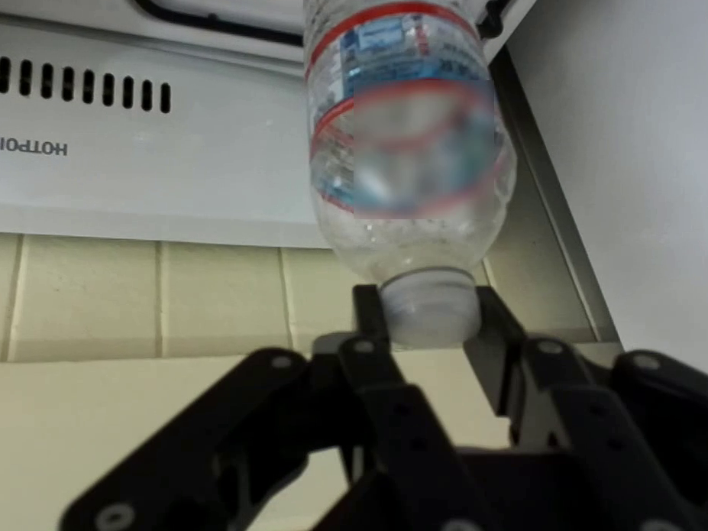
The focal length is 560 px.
- camera depth of point column 647, row 371 (mm): 120
- point column 411, row 242 depth value (mm): 166
- depth at point column 111, row 149 (mm): 318
- point column 615, row 173 observed depth (mm): 380
